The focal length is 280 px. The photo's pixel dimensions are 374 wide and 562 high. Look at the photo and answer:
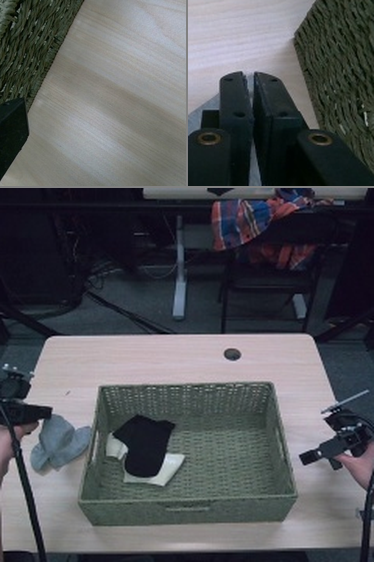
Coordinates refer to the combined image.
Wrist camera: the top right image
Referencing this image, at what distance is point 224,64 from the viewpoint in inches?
9.76

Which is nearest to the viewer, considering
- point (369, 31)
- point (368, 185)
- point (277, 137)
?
point (368, 185)

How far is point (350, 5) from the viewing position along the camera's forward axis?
18.3cm

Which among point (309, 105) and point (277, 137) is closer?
point (277, 137)

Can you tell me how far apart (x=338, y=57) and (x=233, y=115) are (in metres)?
0.134

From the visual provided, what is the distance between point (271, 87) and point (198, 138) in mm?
44

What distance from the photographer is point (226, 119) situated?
8.6cm

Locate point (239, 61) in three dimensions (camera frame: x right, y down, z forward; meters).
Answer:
(-0.039, -0.029, 0.252)

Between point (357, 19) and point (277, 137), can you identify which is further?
point (357, 19)

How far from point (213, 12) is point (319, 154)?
0.714ft

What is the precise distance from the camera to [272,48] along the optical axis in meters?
0.264

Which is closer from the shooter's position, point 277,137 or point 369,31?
point 277,137

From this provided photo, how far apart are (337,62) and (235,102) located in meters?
0.131

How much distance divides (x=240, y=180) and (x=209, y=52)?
179 mm

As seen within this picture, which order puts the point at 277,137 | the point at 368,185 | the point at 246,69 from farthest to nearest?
the point at 246,69, the point at 277,137, the point at 368,185

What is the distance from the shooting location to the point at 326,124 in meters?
0.243

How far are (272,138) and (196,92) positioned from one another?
16.4 cm

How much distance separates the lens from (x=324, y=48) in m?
0.222

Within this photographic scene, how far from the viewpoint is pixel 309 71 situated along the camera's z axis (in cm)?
25.0

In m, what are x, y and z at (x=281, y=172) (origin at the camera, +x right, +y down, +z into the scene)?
(0.000, 0.025, 0.090)

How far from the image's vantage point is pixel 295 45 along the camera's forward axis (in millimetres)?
267

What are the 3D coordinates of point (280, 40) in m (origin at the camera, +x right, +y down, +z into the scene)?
(-0.002, -0.049, 0.268)

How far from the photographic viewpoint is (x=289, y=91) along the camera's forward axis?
0.258 meters
